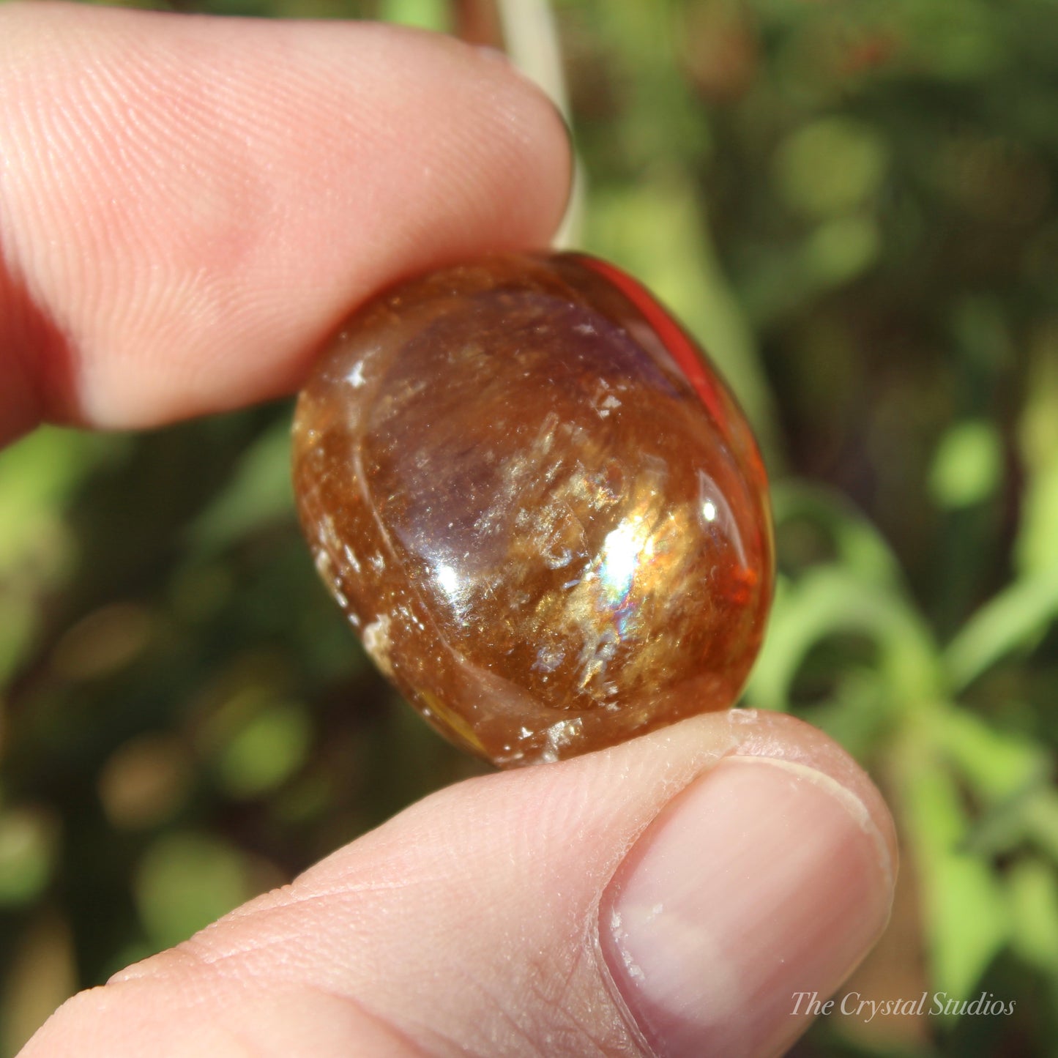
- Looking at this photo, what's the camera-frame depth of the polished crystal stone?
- about 8cm
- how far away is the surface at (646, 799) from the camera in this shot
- about 8cm
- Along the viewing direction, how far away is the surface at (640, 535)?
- about 8cm
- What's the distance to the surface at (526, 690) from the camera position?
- about 8cm
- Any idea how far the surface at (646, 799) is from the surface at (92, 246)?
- about 5cm
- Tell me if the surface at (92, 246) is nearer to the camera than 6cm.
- nope
